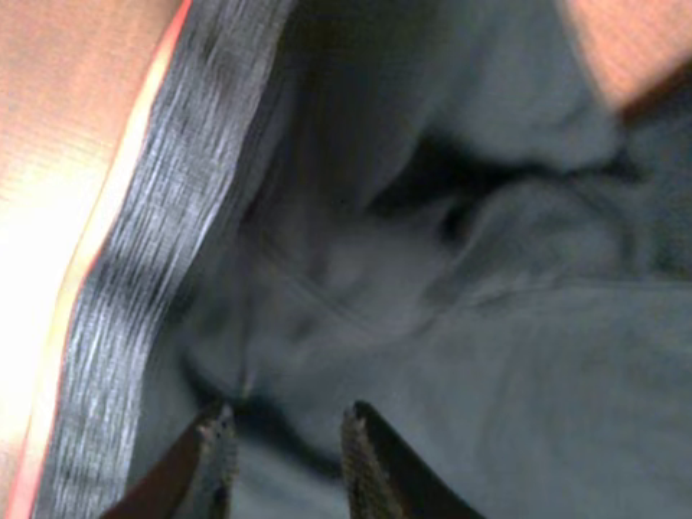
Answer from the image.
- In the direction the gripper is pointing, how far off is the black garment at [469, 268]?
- Still 12.8 cm.
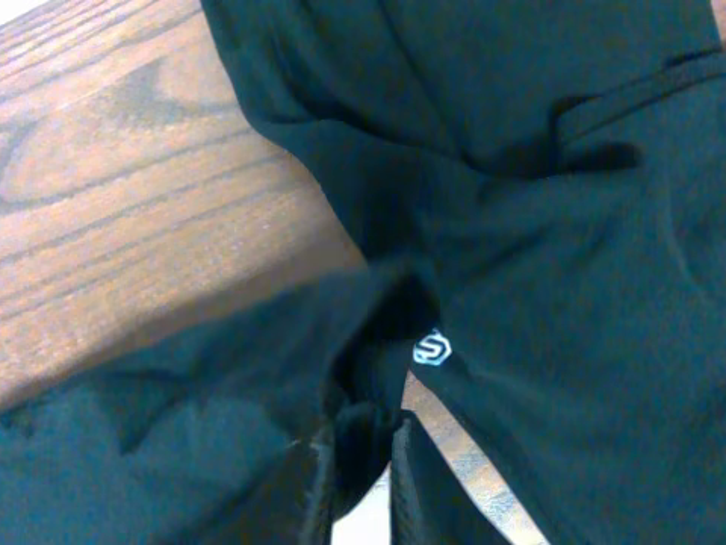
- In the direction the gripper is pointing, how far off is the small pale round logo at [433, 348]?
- Still 10.4 cm.
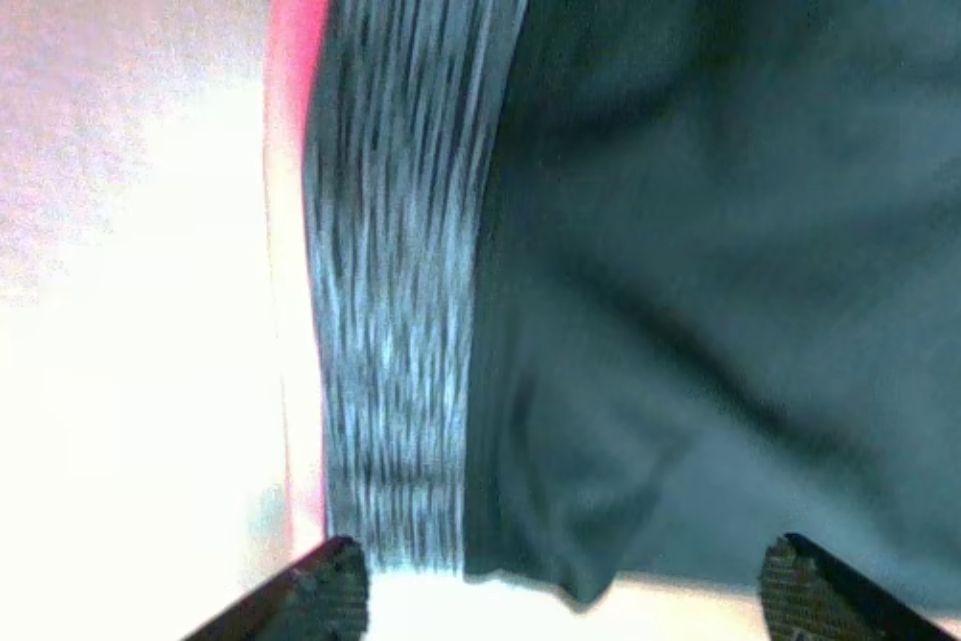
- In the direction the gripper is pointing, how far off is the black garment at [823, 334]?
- Still 9.4 cm.
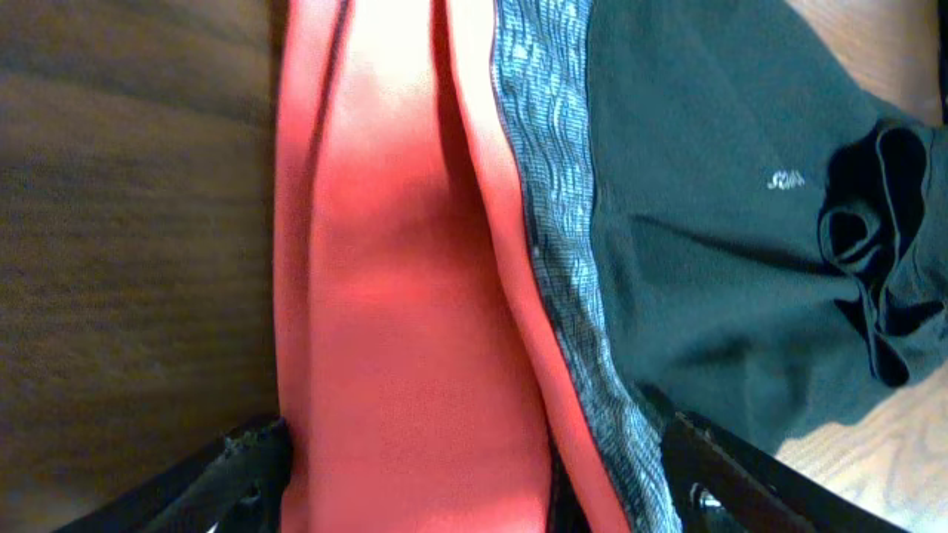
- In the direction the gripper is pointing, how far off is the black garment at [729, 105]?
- Still 11.7 cm.
